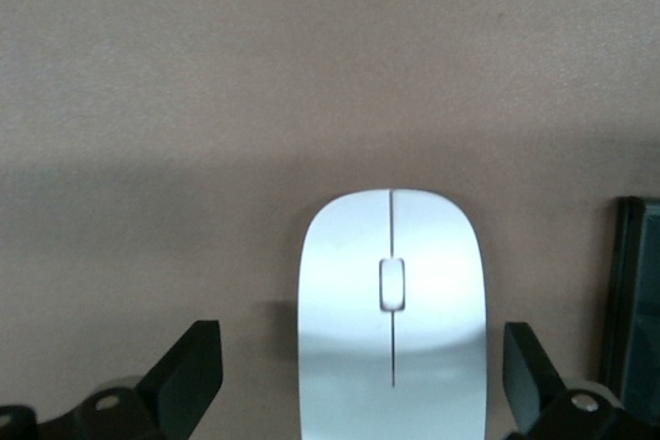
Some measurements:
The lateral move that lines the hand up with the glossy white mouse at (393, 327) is 1.1 centimetres right.
